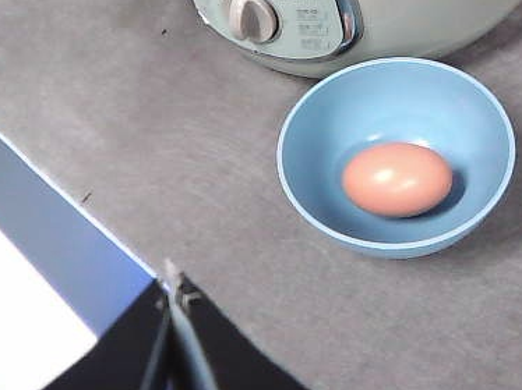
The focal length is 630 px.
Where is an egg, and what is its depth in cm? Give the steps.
Location: (397, 178)
Opposite edges: (341, 180), (452, 180)
Apparent size = 452 - 341 = 111 px
Actual size ≈ 5.9 cm
Distance = focal length · actual size / apparent size = 630 · 5.9 / 111 = 33.5 cm
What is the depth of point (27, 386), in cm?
40.3
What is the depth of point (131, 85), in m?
0.500
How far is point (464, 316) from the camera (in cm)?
33.8
